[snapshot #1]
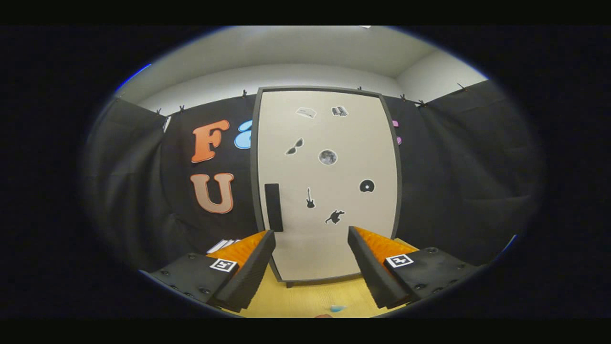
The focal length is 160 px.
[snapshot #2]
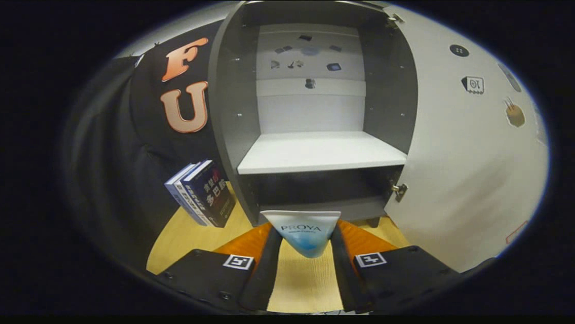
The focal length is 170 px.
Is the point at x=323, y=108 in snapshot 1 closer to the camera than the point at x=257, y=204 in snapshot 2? yes
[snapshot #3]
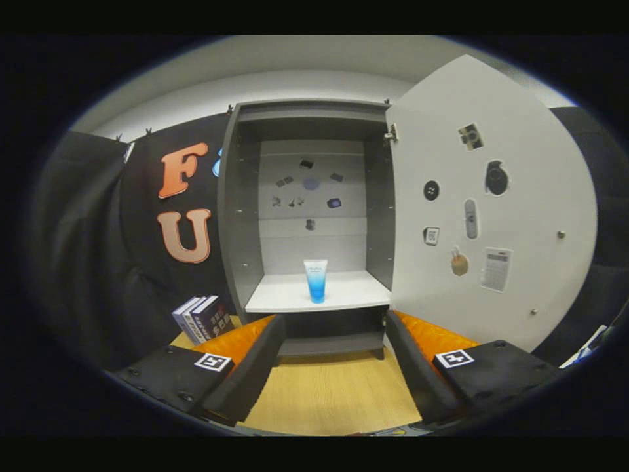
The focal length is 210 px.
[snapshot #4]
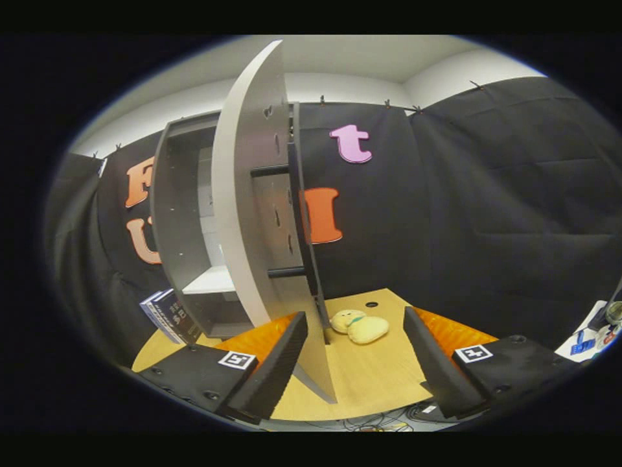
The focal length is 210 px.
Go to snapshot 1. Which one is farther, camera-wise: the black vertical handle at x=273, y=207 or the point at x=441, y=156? the point at x=441, y=156
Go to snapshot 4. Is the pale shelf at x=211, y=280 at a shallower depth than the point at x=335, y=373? no
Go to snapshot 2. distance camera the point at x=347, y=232 11.3 centimeters
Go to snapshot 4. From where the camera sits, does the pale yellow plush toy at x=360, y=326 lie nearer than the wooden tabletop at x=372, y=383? no
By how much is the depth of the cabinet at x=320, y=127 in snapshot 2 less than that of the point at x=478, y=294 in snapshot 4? 20.2 centimeters
